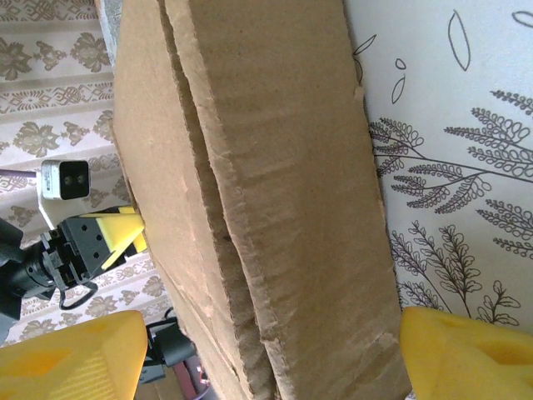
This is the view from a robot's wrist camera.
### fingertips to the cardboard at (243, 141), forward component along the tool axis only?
Around 9 mm forward.

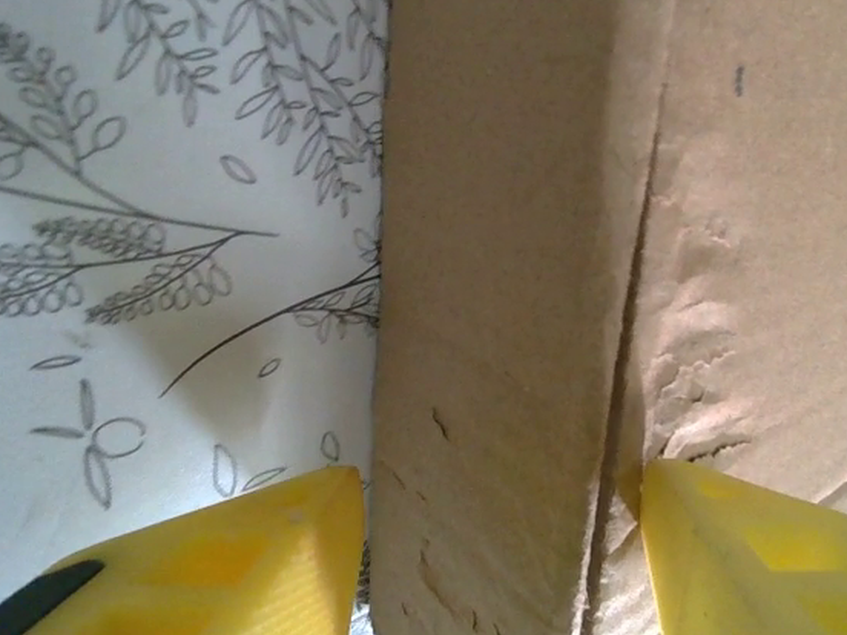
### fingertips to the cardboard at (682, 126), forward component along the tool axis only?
Around 19 mm forward.

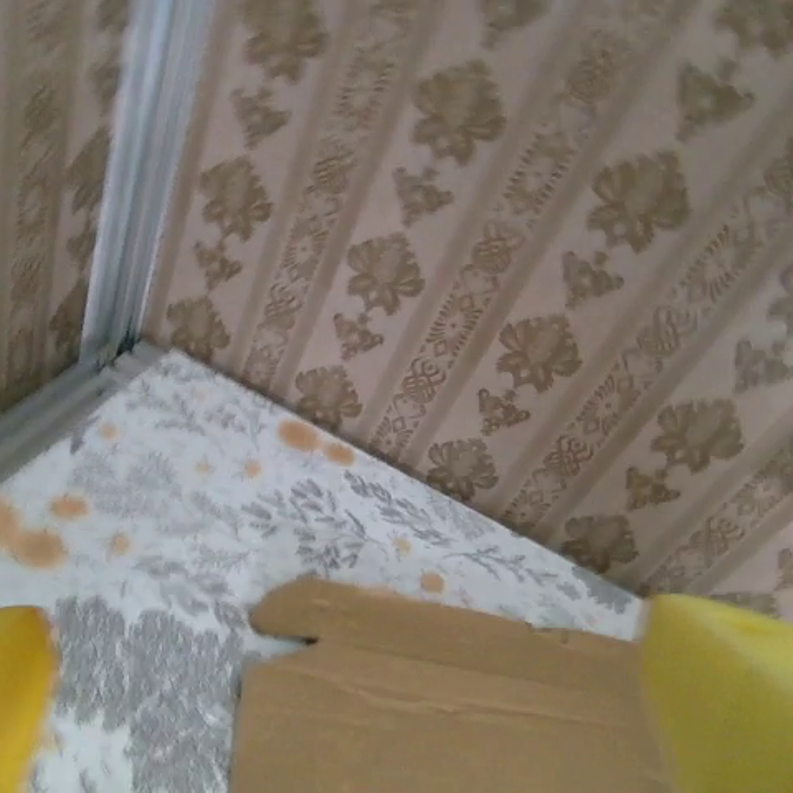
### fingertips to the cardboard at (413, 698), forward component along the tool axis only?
Around 219 mm forward.

